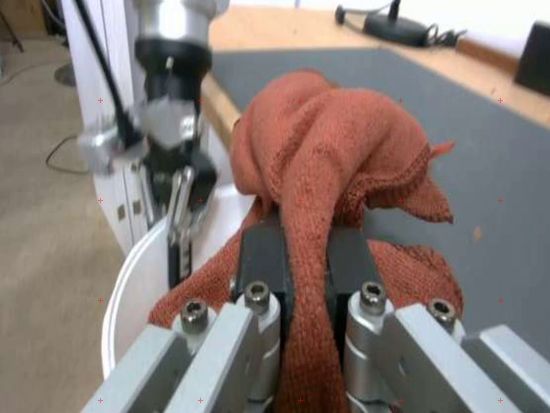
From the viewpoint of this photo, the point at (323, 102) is 13.7 cm away.
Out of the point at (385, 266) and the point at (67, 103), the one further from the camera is the point at (67, 103).
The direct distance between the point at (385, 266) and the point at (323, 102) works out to 5.7 cm.
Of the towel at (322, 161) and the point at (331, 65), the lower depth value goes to the towel at (322, 161).
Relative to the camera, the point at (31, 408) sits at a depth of 83.1 cm.
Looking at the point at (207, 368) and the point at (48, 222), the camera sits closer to the point at (207, 368).
